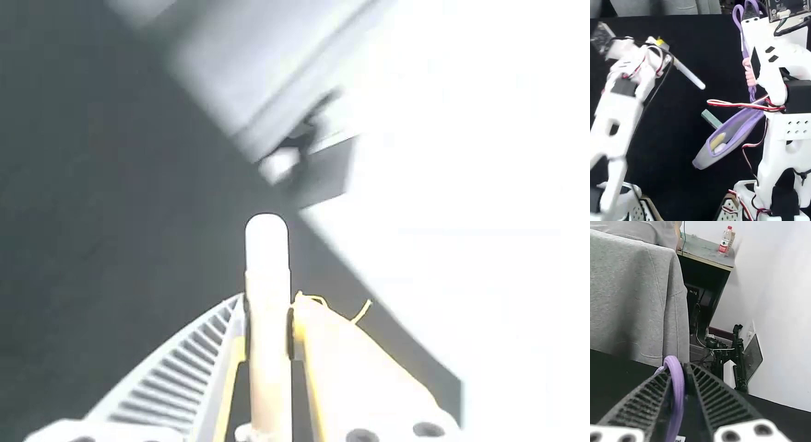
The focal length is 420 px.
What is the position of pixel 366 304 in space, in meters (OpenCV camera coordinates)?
(0.097, 0.105, 0.501)

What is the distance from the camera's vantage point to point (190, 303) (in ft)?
1.050

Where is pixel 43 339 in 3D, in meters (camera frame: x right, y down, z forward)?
(-0.139, 0.071, 0.242)

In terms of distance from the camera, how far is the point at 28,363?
234mm

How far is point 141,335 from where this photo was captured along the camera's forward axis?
0.286 m

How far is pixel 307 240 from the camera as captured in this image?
45.2 centimetres

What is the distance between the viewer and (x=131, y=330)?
281mm

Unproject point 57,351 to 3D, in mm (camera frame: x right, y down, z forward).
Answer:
(-134, 79, 247)

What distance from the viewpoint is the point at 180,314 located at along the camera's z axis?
1.022 feet

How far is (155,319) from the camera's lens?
0.295 m

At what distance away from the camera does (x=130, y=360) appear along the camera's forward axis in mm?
278

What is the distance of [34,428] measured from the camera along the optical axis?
0.229 meters
